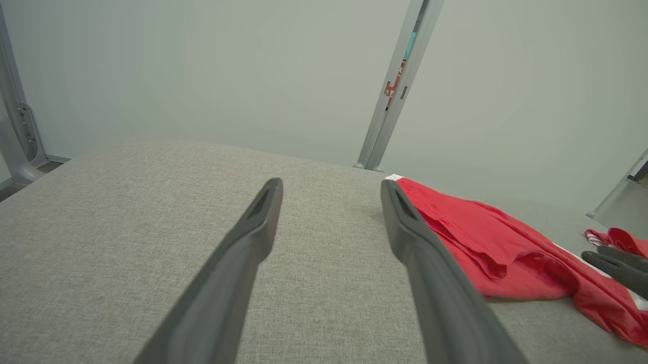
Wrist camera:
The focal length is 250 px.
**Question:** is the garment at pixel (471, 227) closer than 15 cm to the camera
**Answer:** No.

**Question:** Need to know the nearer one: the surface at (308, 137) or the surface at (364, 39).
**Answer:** Pretty sure it's the surface at (364, 39).

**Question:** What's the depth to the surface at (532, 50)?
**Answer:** Looks like 64.3 cm.

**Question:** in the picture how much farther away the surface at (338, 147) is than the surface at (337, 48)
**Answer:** Something like 13.6 cm.

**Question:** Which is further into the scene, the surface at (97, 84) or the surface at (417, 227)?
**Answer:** The surface at (97, 84) sits farther back.

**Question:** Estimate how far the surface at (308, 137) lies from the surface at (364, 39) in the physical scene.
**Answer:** Roughly 30.1 cm in a straight line.

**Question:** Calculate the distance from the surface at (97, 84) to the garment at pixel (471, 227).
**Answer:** That's roughly 89.7 cm.

